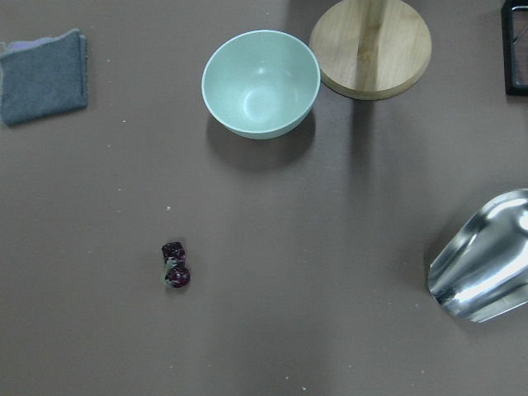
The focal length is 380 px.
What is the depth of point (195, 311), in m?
0.416
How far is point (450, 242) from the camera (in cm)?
38.0
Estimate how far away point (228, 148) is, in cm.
46.9
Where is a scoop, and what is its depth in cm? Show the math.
Pixel: (477, 280)
Edges: (478, 211), (478, 321)
Size in pixels = 321 - 211 = 110 px
True size ≈ 10.6 cm
Distance = focal length · true size / size in pixels = 380 · 10.6 / 110 = 36.6 cm
